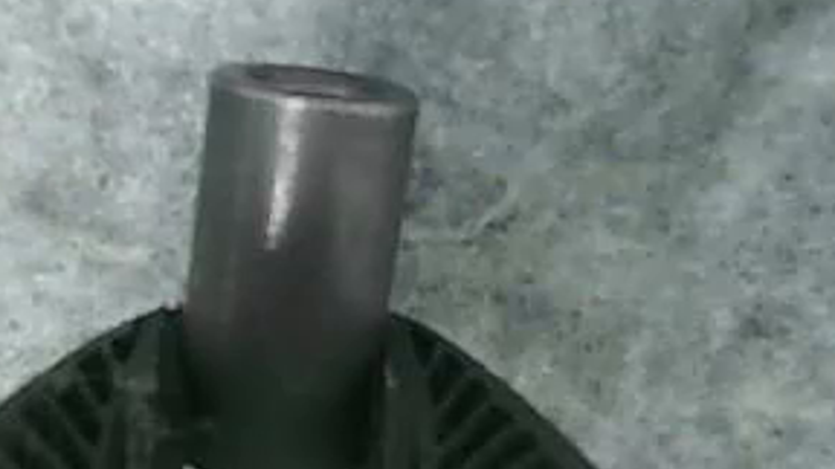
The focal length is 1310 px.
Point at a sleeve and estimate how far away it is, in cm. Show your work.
Location: (294, 230)
Edge pixels: (190, 265), (389, 288)
Span in pixels = √((389 - 190)² + (288 - 265)²) = 200 px
True span ≈ 1.8 cm
Distance from the camera = focal length · true span / span in pixels = 1310 · 1.8 / 200 = 11.8 cm
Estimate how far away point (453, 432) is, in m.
0.111
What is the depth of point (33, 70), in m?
0.128
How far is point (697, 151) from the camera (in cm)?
13.0
